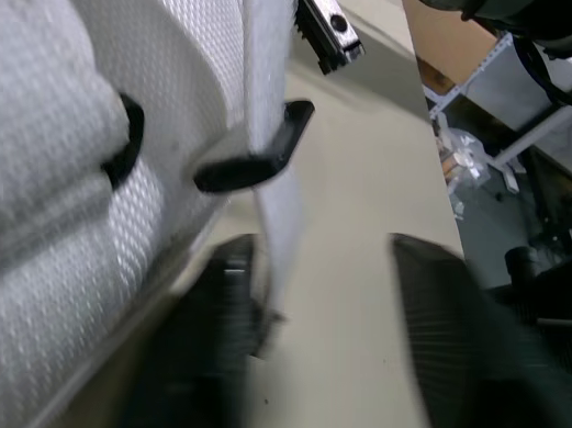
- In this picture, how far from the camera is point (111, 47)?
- 0.068 metres
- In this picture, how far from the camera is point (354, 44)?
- 0.132 metres
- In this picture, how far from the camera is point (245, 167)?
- 0.065 metres
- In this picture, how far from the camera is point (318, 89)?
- 0.203 metres
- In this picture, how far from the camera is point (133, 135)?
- 0.061 metres
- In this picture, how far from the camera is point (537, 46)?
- 0.255 metres
